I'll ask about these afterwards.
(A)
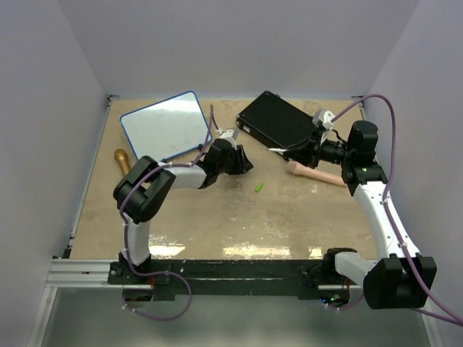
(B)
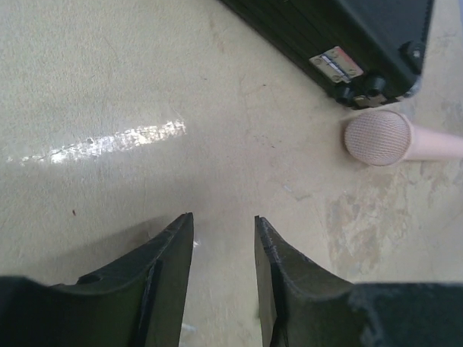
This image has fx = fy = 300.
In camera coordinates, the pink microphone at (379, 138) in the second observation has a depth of 229 mm.
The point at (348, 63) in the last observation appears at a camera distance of 201 mm.
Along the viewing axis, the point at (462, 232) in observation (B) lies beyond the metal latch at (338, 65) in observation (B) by 200 mm.
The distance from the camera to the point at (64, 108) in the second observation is 142 mm.
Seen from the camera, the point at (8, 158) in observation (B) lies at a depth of 130 mm.
